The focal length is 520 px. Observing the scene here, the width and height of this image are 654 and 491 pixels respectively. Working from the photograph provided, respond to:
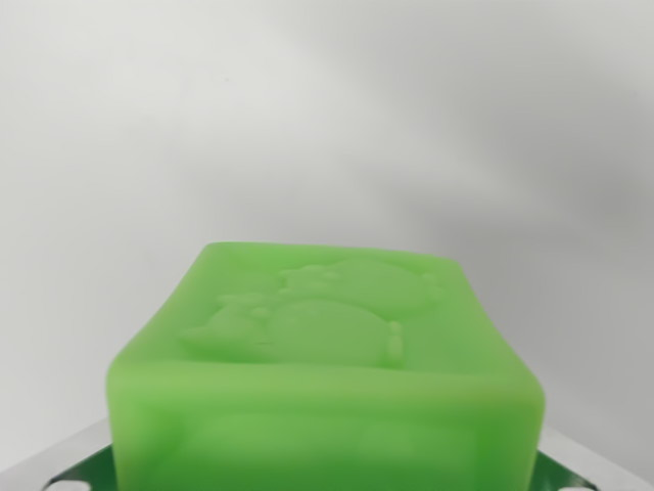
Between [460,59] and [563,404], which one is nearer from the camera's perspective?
[460,59]

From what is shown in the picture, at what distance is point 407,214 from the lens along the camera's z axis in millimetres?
239

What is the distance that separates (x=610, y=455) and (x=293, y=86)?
249 mm

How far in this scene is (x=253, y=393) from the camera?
71mm

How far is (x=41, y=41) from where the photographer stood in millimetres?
218

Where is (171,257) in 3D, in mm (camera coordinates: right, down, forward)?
(-78, 5, 246)

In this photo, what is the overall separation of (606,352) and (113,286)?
24.4cm

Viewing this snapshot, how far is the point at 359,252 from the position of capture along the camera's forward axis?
11.0 centimetres

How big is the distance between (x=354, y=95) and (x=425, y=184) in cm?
5.1

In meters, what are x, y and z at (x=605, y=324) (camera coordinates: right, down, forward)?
(0.132, 0.038, 0.255)

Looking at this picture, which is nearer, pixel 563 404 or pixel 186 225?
pixel 186 225

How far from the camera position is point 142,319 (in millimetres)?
255

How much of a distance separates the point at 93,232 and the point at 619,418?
0.278m

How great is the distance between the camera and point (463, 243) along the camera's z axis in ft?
0.798

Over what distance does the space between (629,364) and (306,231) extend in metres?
0.175

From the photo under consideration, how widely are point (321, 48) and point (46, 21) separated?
0.115 m

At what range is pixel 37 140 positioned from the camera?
23.0cm

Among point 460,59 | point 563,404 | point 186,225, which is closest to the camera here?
point 460,59

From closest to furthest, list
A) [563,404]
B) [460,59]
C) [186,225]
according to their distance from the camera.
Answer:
[460,59] < [186,225] < [563,404]

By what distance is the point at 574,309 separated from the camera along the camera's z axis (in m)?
0.252

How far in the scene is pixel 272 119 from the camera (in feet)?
0.745

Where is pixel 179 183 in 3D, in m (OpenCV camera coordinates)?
(-0.071, -0.029, 0.236)
